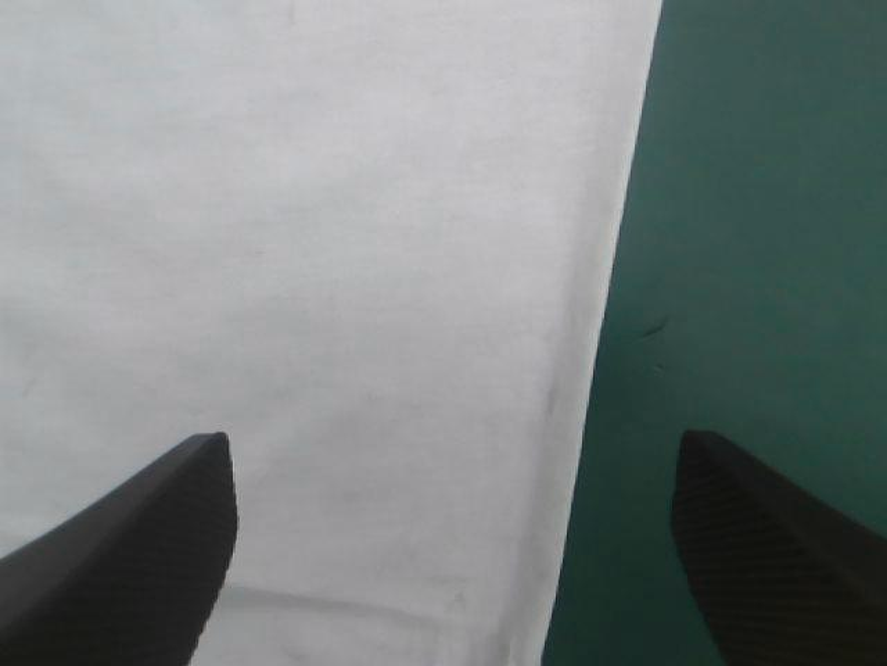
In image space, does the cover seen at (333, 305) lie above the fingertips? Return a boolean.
True.
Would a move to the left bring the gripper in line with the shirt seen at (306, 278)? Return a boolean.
True
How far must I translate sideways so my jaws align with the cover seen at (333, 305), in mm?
32 millimeters to the left.
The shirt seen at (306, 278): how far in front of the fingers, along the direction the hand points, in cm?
7.7 centimeters.
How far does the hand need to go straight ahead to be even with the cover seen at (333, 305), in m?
0.076 meters.
